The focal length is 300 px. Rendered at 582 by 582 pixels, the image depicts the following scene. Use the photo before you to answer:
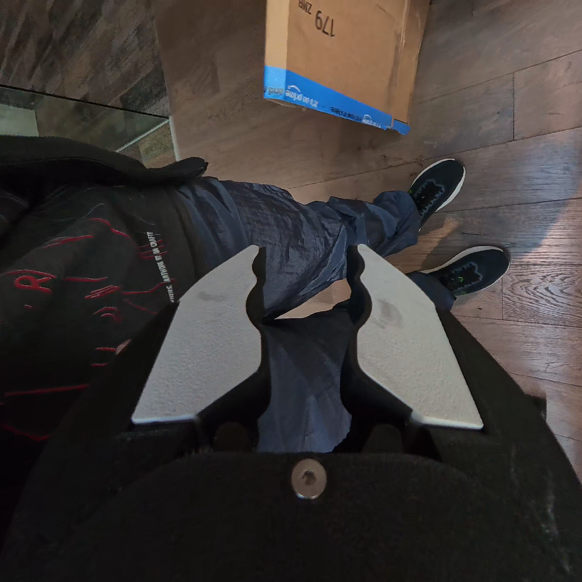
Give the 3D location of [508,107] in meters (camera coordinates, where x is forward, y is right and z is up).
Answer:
(0.709, 0.567, 0.476)

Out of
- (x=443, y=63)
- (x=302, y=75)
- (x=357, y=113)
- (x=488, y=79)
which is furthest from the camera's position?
(x=443, y=63)

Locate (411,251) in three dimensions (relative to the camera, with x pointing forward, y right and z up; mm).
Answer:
(978, 409, 135)

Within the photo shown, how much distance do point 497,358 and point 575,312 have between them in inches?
9.40

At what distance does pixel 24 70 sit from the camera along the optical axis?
124.46 inches

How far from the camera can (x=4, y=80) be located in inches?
145.18

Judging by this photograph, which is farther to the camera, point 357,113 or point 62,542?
point 357,113

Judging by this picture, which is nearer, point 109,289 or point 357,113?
point 109,289

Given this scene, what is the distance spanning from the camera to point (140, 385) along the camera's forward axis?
0.237ft

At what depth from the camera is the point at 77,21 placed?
2122 millimetres

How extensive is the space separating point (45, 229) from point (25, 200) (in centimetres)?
3.3

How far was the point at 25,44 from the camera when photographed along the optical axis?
2.951 m

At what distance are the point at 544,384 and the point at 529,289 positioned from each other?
0.912 ft

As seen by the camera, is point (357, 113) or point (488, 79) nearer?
point (357, 113)

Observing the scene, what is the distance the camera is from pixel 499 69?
70.0 centimetres

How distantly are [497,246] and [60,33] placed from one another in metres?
3.447

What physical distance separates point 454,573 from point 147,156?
230.7cm

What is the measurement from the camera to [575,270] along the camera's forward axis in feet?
2.343

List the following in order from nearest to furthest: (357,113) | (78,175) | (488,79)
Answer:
(78,175)
(357,113)
(488,79)

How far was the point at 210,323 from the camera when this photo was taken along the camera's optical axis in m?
0.087

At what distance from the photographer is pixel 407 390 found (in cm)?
6.9

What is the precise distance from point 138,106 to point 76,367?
7.301 feet

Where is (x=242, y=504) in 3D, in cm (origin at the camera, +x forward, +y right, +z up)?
(5.0, -0.7, -3.3)
